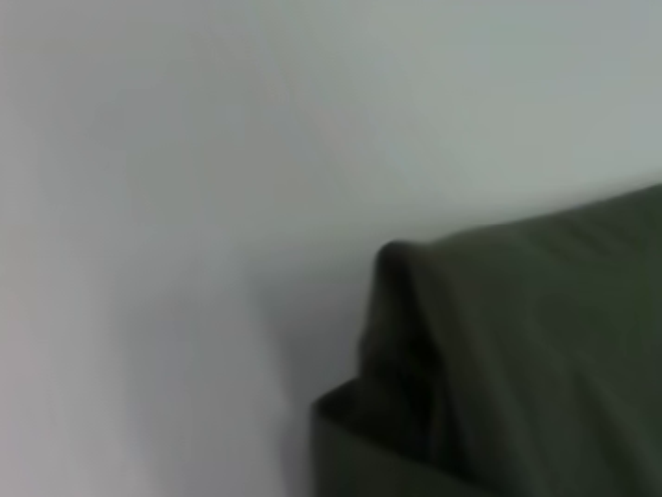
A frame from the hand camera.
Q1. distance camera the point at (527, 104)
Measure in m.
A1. That's 0.355 metres.

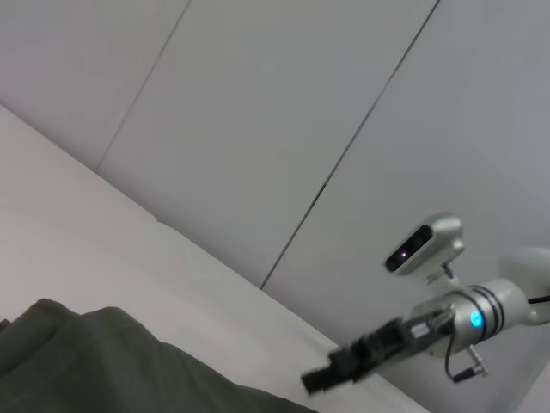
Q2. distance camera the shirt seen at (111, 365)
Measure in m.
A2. That's 0.287 metres.

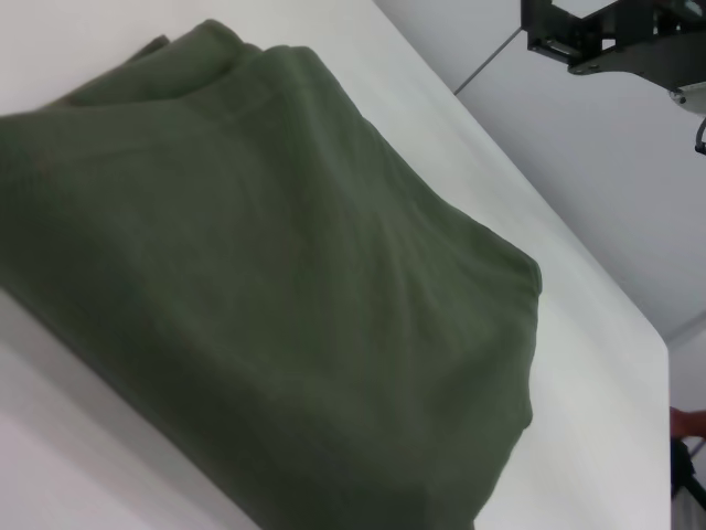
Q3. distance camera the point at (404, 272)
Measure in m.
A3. That's 0.295 metres.

